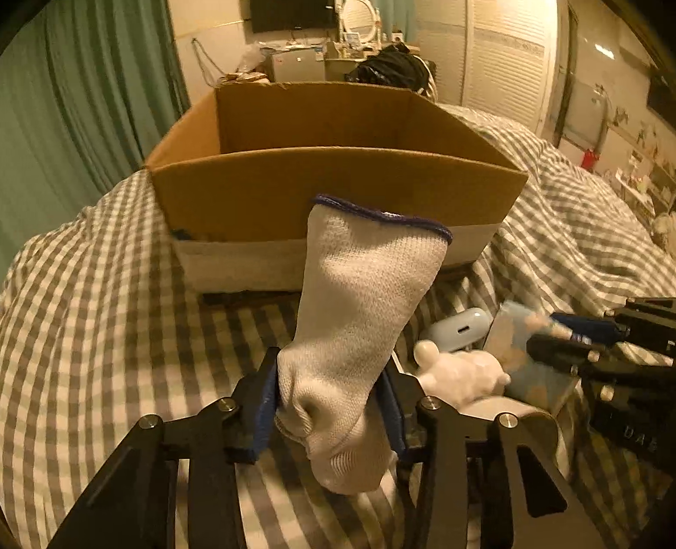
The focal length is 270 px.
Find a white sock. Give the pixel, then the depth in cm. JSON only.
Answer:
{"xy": [363, 302], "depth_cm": 8.8}

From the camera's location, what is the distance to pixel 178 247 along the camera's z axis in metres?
0.127

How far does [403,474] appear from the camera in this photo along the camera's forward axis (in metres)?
0.107

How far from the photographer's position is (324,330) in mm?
94

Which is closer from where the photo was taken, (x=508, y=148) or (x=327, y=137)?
(x=327, y=137)

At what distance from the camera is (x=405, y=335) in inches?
6.90

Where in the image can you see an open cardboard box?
(333, 189)

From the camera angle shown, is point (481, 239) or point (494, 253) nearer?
point (481, 239)

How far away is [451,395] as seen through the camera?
0.116 meters

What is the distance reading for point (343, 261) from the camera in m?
0.093

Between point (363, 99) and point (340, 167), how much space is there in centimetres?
19.6

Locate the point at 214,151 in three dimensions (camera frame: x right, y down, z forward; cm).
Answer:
(-11.3, -11.6, 21.2)

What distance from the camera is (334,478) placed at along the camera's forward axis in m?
0.084

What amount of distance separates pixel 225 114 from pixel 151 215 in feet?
0.461

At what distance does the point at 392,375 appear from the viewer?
0.092 metres

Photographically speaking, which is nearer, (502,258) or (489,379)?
(489,379)

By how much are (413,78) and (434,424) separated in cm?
145.6

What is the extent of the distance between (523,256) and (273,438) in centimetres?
22.2

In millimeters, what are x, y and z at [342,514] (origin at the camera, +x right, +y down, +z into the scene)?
(4, 113, 88)

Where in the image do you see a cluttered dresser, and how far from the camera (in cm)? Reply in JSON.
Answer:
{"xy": [311, 59], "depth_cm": 140.7}
